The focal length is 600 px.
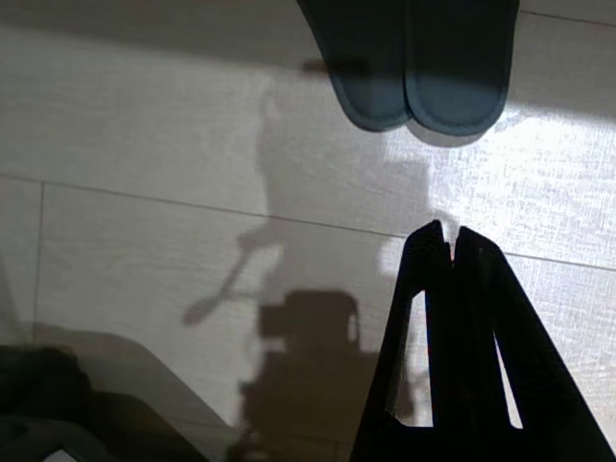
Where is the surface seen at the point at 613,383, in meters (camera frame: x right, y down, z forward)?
(0.266, 0.133, 0.480)

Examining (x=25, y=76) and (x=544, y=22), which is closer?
(x=544, y=22)

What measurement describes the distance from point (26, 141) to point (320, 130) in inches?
9.96

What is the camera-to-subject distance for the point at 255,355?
537 millimetres

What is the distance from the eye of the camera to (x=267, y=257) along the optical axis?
0.527m

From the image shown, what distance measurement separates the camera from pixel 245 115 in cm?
51.9

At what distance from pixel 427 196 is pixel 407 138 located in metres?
0.051

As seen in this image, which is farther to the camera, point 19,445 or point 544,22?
point 544,22

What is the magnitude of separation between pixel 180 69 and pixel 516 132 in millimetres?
284

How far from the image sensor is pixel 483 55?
1.462 feet

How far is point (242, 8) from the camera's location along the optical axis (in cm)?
51.0

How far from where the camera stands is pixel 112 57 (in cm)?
53.5

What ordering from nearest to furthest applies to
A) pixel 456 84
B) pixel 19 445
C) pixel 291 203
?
pixel 19 445, pixel 456 84, pixel 291 203

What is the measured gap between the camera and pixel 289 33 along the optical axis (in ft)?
1.656

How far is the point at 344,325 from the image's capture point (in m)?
0.520

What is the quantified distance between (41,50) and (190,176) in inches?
6.27

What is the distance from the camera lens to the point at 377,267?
50.9 cm

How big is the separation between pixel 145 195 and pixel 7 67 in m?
0.153

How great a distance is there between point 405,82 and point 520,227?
6.03 inches

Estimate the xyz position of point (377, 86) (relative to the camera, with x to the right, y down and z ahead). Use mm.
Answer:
(57, -115, 478)

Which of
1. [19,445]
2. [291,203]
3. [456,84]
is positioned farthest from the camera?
[291,203]

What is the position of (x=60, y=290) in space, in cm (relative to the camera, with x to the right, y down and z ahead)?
(-21.5, 5.3, 56.4)

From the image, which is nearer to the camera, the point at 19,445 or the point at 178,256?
the point at 19,445
